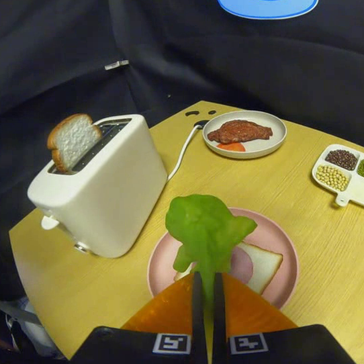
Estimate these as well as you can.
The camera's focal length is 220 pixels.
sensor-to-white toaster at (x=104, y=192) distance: 11 inches.
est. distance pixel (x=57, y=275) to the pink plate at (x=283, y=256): 15 inches.
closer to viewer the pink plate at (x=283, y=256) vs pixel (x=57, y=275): The pink plate at (x=283, y=256).
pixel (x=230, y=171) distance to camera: 17 inches.
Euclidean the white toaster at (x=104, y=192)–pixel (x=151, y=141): 6 inches.
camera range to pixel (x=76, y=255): 14 inches.
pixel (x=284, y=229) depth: 12 inches.
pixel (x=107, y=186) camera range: 11 inches.
